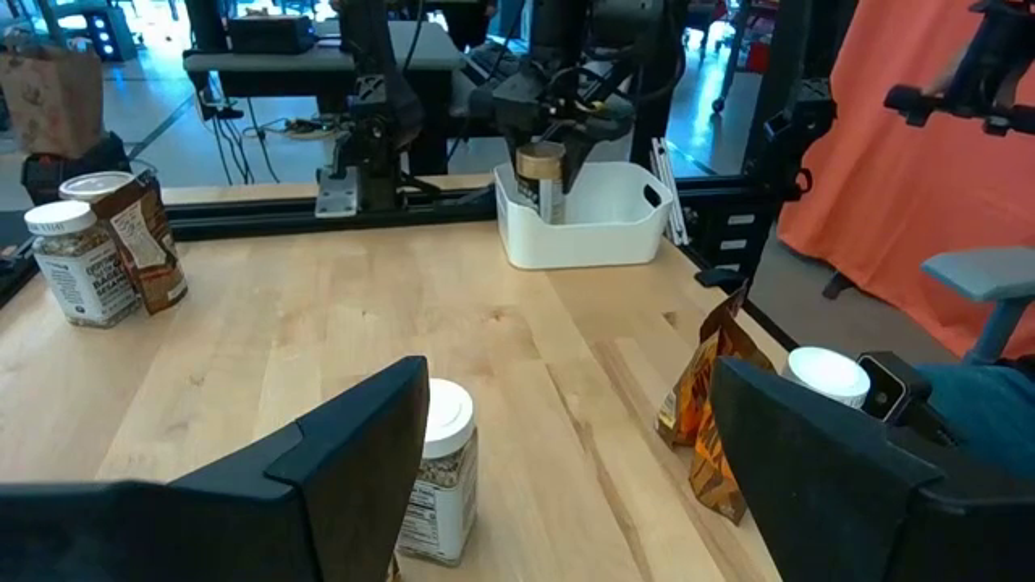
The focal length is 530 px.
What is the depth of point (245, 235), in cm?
63.3
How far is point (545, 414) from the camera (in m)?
0.410
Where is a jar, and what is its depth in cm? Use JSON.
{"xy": [73, 244], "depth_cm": 43.2}
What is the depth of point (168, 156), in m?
3.032
